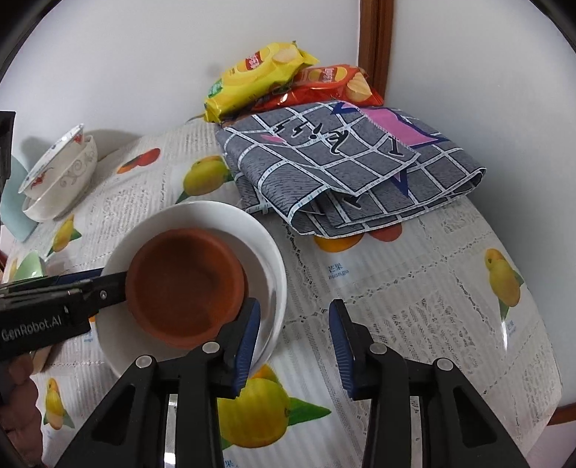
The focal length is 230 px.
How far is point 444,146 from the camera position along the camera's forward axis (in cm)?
21.2

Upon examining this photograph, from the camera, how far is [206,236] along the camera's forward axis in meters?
0.14

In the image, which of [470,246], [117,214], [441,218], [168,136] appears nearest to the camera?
[470,246]

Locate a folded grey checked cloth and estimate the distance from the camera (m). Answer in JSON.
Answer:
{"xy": [349, 169], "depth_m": 0.196}

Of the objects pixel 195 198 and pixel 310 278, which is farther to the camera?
pixel 195 198

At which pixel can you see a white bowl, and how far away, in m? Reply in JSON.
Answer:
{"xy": [268, 254], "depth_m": 0.125}

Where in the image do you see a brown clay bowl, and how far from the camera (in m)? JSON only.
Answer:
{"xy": [183, 283], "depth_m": 0.129}

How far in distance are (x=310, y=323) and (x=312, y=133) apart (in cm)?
19.0

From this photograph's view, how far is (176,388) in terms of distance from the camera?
59 mm

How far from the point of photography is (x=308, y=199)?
0.14 m

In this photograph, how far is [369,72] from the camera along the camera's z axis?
1.353 ft

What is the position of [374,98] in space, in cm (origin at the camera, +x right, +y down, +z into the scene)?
(12.3, -20.0, 27.4)

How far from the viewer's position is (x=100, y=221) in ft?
0.74

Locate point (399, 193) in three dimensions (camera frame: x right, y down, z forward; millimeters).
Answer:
(104, -40, 195)

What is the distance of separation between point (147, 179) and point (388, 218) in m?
0.30

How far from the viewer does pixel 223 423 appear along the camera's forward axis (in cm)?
10.7

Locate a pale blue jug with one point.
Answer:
[16, 201]

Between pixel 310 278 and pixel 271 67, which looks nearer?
pixel 310 278

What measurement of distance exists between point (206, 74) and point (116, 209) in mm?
308

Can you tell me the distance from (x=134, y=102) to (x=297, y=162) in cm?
40.5

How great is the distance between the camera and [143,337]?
0.11m
